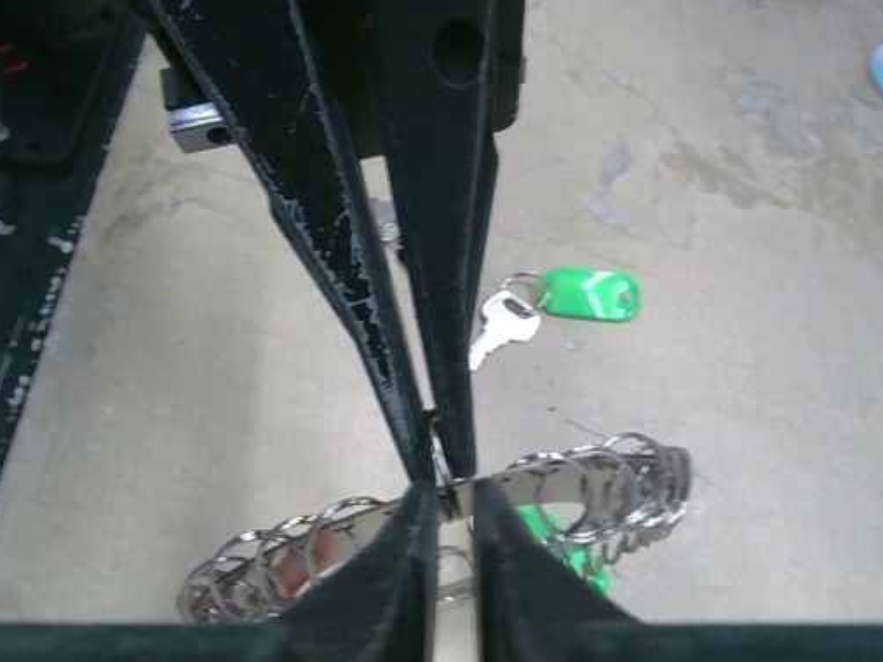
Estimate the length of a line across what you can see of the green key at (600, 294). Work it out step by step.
Actual size ≈ 4.8 cm
Opposite edges: (541, 289), (640, 298)
Size in pixels = √((640 − 541)² + (298 − 289)²) = 99 px
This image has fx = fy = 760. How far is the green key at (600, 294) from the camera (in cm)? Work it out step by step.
Depth = focal length × actual size / size in pixels = 760 × 4.8 / 99 = 36.8 cm
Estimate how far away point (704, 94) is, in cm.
44.7
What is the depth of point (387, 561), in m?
0.100
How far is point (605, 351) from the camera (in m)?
0.347
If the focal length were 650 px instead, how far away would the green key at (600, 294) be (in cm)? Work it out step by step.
Depth = focal length × actual size / size in pixels = 650 × 4.8 / 99 = 31.5 cm
